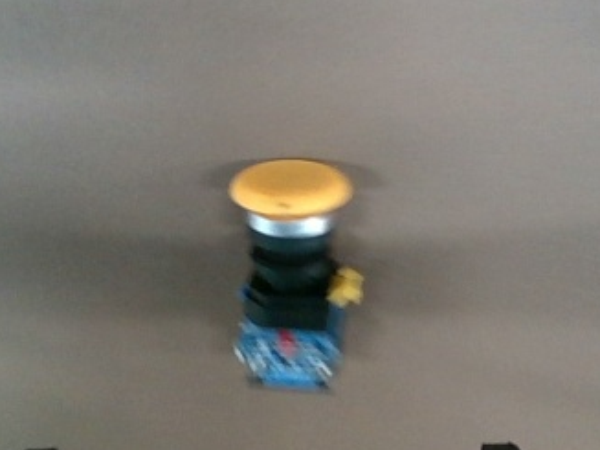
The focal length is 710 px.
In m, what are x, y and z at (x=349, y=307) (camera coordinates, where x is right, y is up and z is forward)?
(0.020, -0.033, 0.289)

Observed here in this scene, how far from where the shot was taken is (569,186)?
256 millimetres

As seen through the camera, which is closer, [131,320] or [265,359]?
[265,359]

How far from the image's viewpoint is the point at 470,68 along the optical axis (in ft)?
0.804

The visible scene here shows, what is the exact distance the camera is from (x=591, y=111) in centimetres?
24.4

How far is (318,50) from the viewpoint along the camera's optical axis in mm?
249

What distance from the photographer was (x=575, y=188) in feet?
0.839

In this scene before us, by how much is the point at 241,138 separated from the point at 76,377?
0.140 meters

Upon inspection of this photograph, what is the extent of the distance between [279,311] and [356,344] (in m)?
0.053

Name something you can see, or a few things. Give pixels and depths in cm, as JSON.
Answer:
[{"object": "button", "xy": [287, 280], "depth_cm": 25.5}]

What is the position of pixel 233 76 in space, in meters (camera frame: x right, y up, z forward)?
(-0.024, 0.054, 0.257)

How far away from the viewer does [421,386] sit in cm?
30.0

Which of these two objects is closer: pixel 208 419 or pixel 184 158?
pixel 184 158

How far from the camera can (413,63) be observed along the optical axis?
24.8 centimetres

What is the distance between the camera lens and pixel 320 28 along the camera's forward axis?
0.246 meters

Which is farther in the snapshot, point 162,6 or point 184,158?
point 184,158

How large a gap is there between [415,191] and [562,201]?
0.054 meters

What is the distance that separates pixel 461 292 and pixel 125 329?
14.3 centimetres
